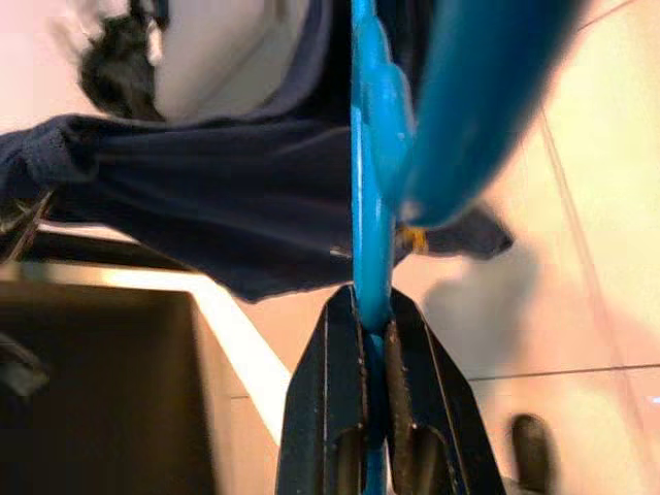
What's the camera depth reading for the spot at pixel column 586, row 362 (centimetres)? Leave out the unit.

66.3

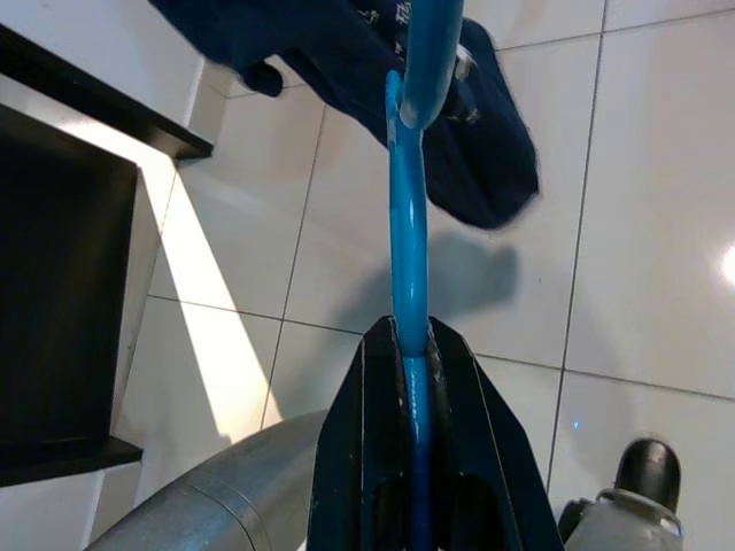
What's the camera depth reading for the spot at pixel column 526, row 51 (centimetres)? Leave out the unit.

84.2

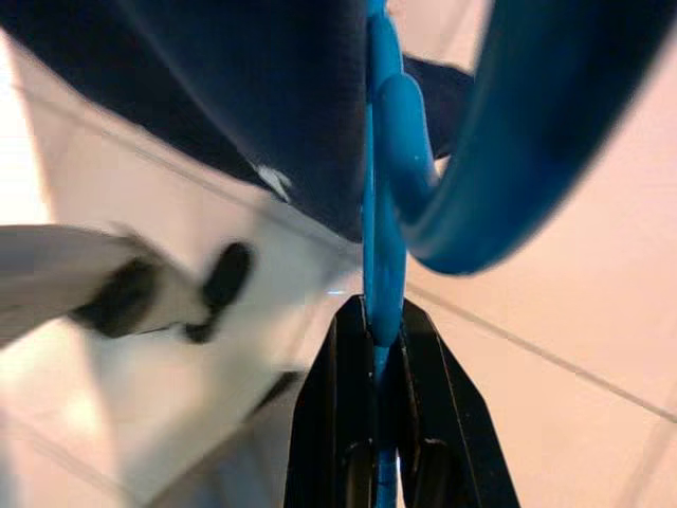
What's the camera depth reading for the spot at pixel column 645, row 457 (centimetres)? Leave out the unit.

66.8

